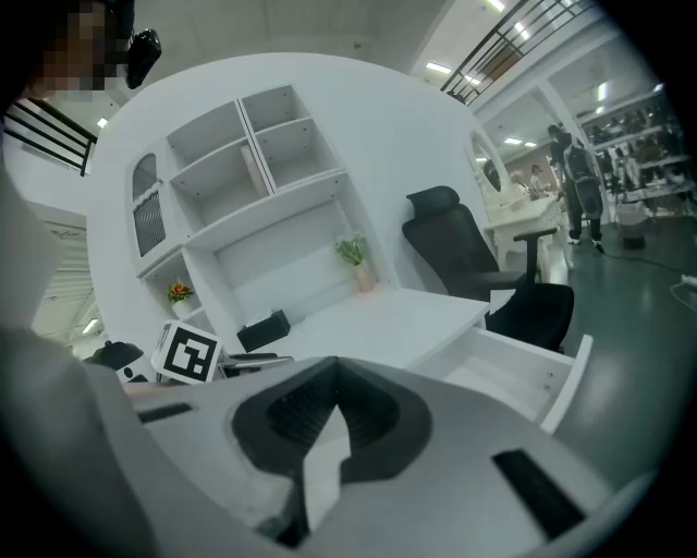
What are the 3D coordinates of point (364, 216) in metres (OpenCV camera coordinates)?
(0.087, -0.247, 0.627)

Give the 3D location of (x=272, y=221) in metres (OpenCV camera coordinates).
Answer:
(-0.334, -0.273, 0.734)

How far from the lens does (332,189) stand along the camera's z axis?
681mm

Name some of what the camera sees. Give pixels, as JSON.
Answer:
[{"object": "white drawer", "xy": [511, 377]}]

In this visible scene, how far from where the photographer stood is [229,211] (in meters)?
0.699

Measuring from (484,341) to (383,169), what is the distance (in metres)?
0.936

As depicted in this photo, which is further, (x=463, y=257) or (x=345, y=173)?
(x=463, y=257)

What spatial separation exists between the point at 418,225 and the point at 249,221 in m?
0.812

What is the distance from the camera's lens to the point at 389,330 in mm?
369

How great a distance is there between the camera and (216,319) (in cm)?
52.7

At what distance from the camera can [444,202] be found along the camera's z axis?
810 millimetres

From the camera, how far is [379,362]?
27.8 centimetres

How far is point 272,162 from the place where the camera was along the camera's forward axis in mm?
717

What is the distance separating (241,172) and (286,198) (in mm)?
377

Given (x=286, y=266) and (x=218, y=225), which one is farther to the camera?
(x=286, y=266)

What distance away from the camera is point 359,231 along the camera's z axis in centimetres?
69.5

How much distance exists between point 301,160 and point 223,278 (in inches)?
28.50

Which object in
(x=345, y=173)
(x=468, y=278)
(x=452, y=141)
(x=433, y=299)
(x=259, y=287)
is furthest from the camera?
(x=452, y=141)
